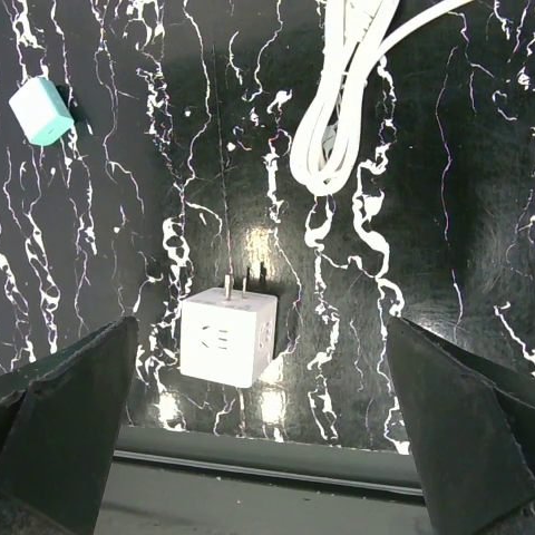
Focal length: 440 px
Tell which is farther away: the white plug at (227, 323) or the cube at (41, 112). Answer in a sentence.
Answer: Of the white plug at (227, 323) and the cube at (41, 112), the one farther from the camera is the cube.
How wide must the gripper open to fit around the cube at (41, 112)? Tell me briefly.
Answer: For the cube at (41, 112), the width is 0.04 m.
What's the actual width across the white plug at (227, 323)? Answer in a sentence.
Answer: To grasp the white plug at (227, 323), the gripper must open about 0.07 m.
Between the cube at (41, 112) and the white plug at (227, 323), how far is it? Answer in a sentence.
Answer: The cube at (41, 112) lies at a distance from the white plug at (227, 323) of about 0.26 m.
